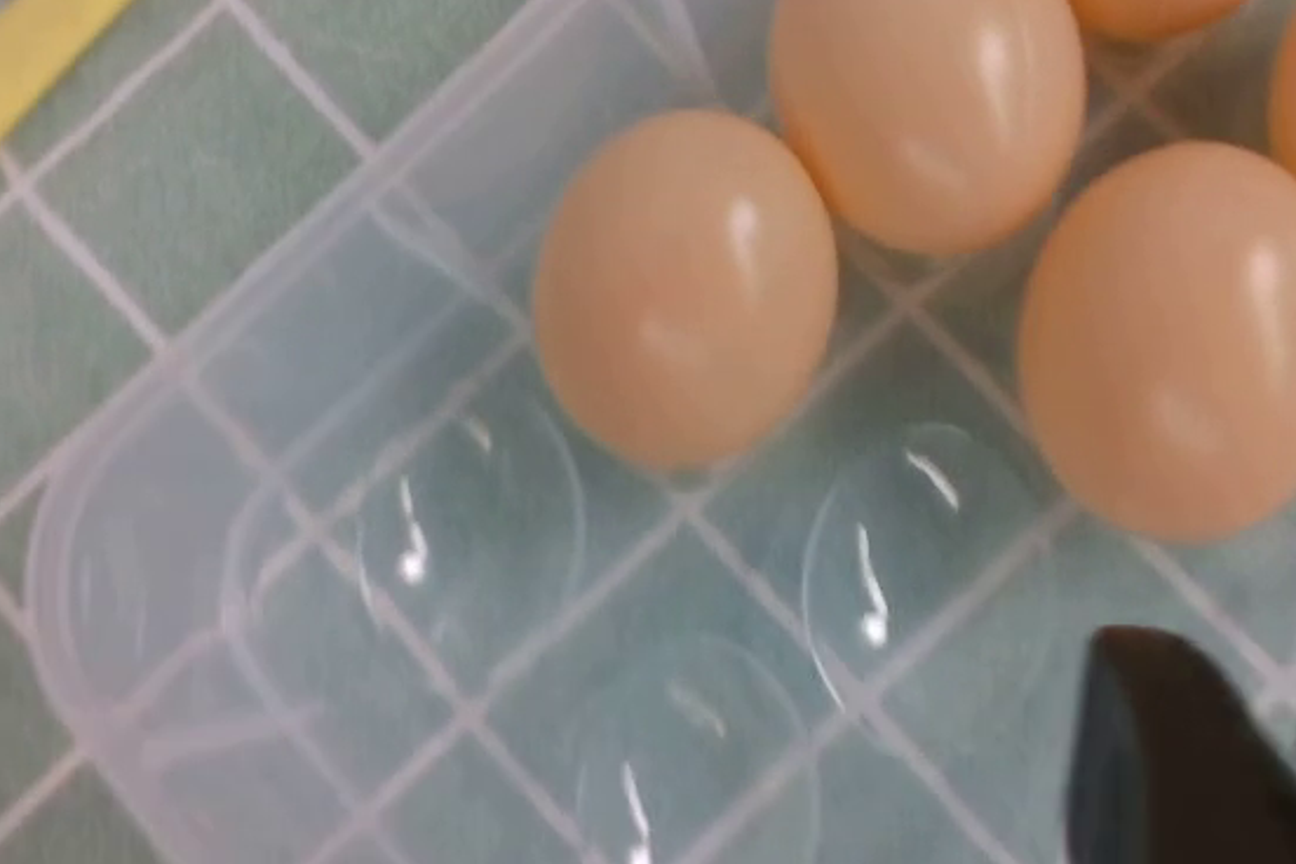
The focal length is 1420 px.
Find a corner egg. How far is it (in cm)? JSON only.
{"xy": [686, 289], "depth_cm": 18.0}
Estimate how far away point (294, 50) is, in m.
0.236
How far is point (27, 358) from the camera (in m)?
0.240
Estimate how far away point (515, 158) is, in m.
0.235
